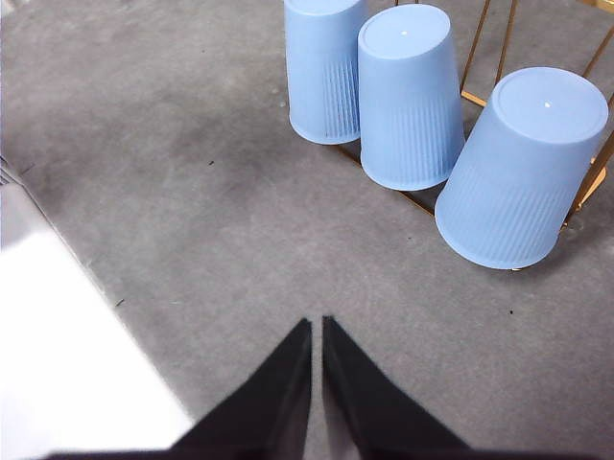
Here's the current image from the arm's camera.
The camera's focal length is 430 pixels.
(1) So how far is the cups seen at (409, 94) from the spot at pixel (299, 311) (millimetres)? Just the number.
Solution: 180
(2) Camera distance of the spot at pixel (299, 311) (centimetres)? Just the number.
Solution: 34.1
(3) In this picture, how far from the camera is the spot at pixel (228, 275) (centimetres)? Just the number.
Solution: 36.8
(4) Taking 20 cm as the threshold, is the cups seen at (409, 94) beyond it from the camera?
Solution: yes
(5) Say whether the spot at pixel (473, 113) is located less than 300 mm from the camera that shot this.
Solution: no
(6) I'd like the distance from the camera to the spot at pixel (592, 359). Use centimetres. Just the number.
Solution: 29.1
